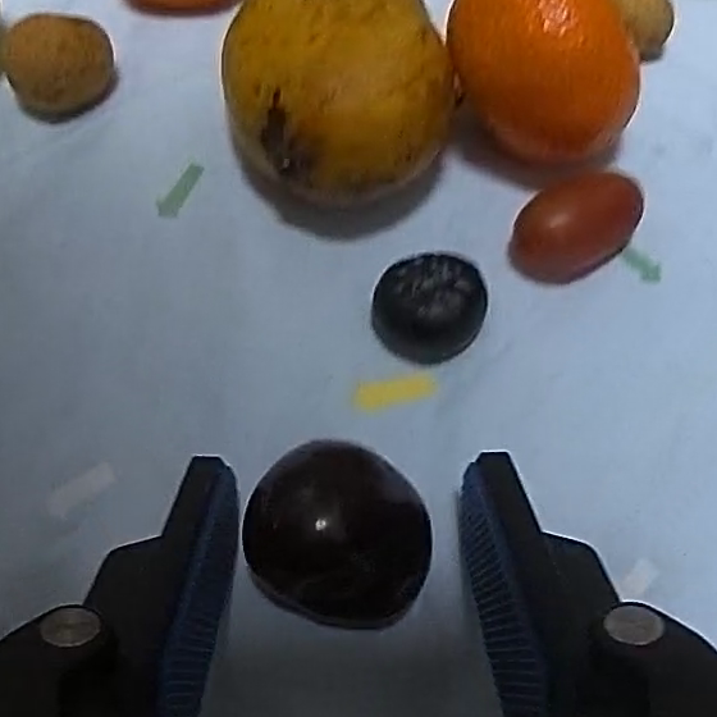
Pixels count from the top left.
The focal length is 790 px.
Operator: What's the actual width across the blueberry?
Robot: 2.1 cm
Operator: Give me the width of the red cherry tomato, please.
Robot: 1.9 cm
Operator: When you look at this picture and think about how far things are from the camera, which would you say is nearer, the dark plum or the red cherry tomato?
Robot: the dark plum
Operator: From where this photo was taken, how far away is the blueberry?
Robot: 14.1 cm
